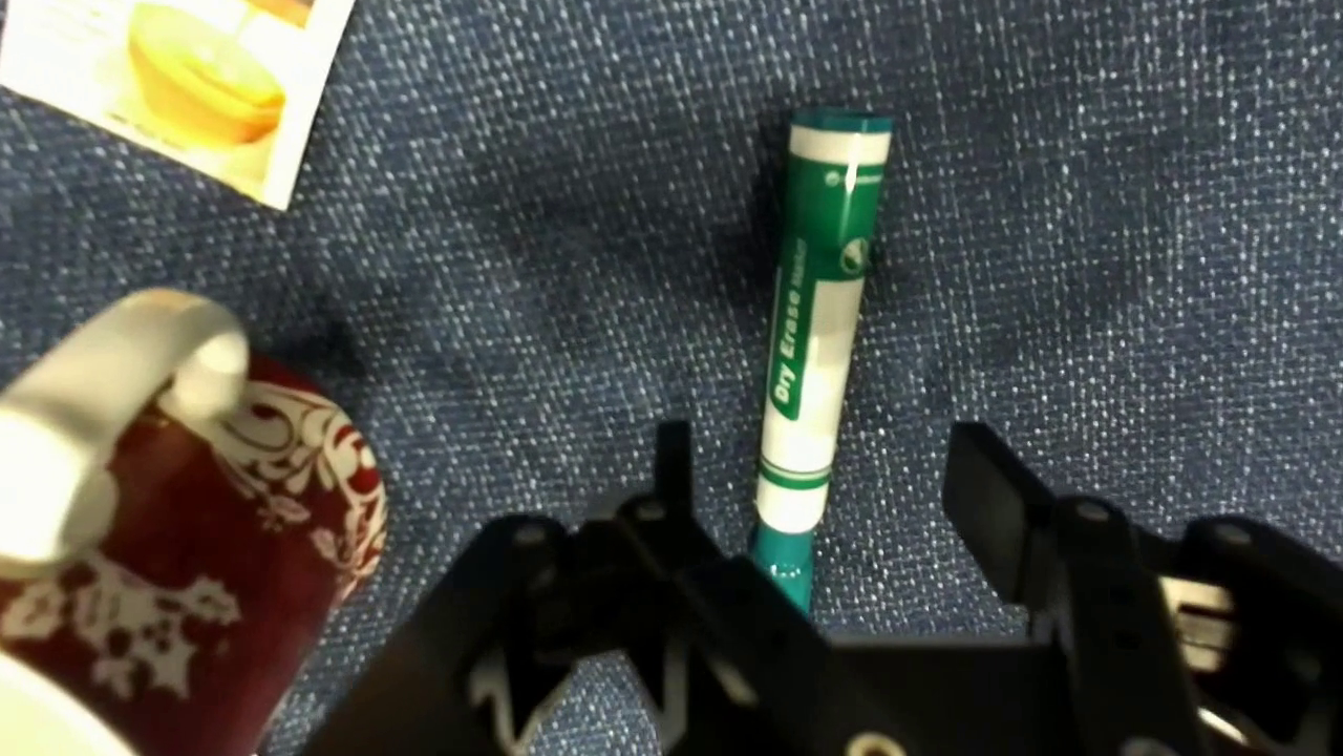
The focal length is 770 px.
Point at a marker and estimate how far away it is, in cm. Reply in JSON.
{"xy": [824, 336], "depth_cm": 16.4}
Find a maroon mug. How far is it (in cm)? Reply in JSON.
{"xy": [158, 558], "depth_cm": 12.2}
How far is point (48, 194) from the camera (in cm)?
15.9
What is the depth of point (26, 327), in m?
0.170
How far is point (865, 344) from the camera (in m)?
0.183
